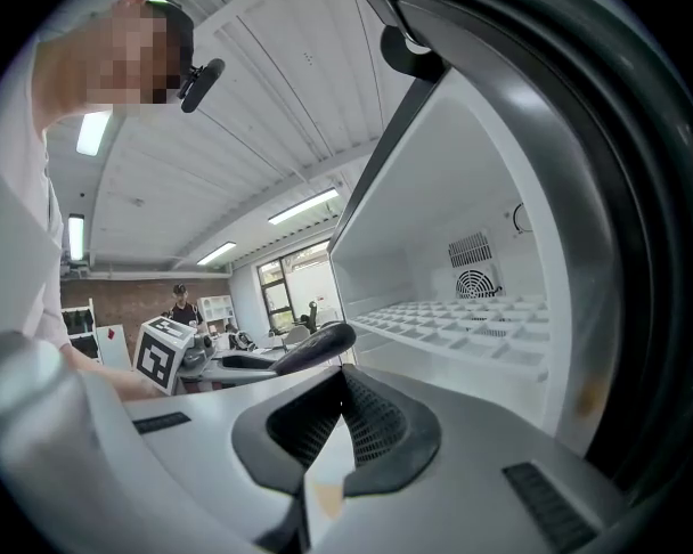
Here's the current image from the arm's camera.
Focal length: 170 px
1. Guess how far the spot at pixel (332, 128) is from the lens. (Unit: centimeters)
154.7 cm
2. Guess how far the spot at pixel (367, 389) is from the lens. (Unit: centimeters)
7.6 cm
3. Guess how far the spot at pixel (380, 236) is from the lens. (Unit: centimeters)
29.8 cm
4. Guess how far the spot at pixel (399, 263) is from the lens. (Unit: centimeters)
43.1 cm
5. Guess how far the spot at pixel (331, 417) is from the lens. (Unit: centimeters)
8.8 cm
